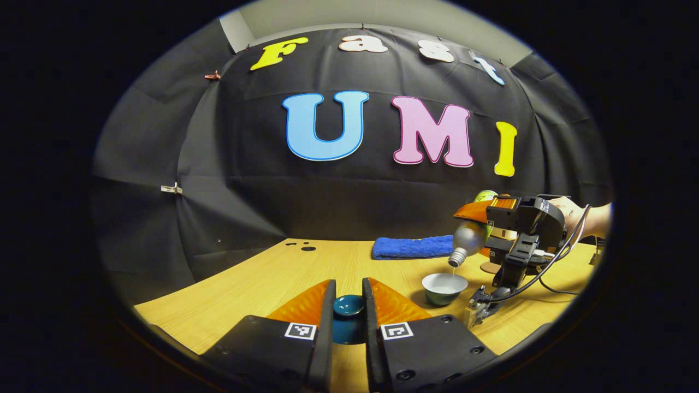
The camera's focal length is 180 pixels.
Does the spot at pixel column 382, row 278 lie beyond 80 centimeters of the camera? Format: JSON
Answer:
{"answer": false}
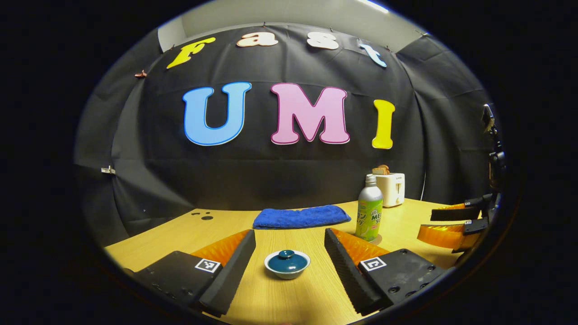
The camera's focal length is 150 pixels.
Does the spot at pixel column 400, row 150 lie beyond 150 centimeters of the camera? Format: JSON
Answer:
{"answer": false}
